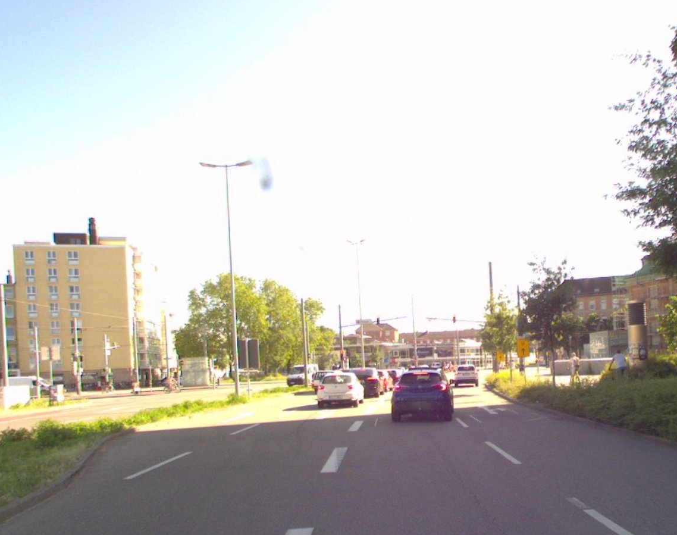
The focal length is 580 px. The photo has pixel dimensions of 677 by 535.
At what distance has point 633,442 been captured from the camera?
383 inches

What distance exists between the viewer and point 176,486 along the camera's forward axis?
322 inches

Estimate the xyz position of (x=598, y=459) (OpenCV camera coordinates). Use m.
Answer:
(4.13, 2.96, 8.28)

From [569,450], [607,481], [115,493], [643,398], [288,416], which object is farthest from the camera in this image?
[288,416]

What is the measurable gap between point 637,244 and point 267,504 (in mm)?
7874

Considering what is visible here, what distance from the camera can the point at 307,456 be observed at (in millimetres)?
10272

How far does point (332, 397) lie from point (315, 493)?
53.7ft

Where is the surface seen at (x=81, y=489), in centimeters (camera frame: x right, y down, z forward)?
(-341, 301, 835)

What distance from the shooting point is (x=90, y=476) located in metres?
9.37

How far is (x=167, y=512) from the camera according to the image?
261 inches

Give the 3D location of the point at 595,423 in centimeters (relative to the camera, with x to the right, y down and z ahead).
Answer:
(628, 367, 1283)

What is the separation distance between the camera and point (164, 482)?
846cm

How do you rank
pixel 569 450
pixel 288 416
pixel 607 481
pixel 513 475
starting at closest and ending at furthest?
1. pixel 607 481
2. pixel 513 475
3. pixel 569 450
4. pixel 288 416

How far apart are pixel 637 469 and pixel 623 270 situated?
215 ft

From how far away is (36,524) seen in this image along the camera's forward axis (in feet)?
21.2

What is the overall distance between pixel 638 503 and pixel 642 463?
8.79ft

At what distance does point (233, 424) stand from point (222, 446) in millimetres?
5469

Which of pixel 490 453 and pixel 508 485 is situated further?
pixel 490 453

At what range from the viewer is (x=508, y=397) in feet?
83.4

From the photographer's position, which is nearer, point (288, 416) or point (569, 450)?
point (569, 450)

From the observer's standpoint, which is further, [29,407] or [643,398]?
[29,407]

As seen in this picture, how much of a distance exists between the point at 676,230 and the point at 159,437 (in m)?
12.5

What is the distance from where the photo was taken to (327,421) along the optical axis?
17.5 metres
